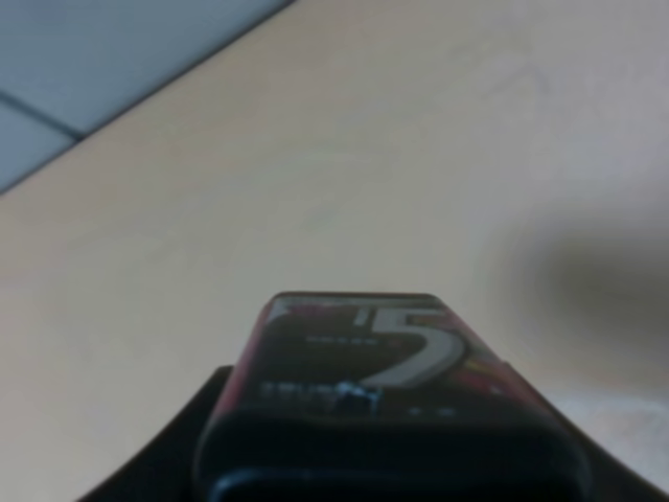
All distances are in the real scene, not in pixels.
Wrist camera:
The spot at column 203, row 147 and the spot at column 169, row 91: distance? Tell me briefly.
Answer:
It comes to 3.9 cm.
Estimate the camera's range to the spot at column 325, row 31. Tell me briefly.
Answer:
It's 36.3 cm away.
Let me know the depth of the spot at column 361, row 26. Tell me briefly.
Answer:
Roughly 36.1 cm from the viewpoint.
Quick one: depth of the spot at column 351, row 266? Tell me briefly.
Answer:
It's about 34.8 cm away.
I want to know how far the spot at column 169, row 91 is from the camera. Tell me briefly.
Answer:
It's about 36.8 cm away.
What is the Euclidean distance between the spot at column 351, row 266 and the spot at column 471, row 99? Tell me briefly.
Answer:
Around 11.3 cm.
Estimate depth: the spot at column 203, row 147. Tell me briefly.
Answer:
Roughly 36.2 cm from the viewpoint.
At what distance from the camera does the spot at column 18, row 414 appear? Tell me briefly.
Answer:
It's about 35.5 cm away.
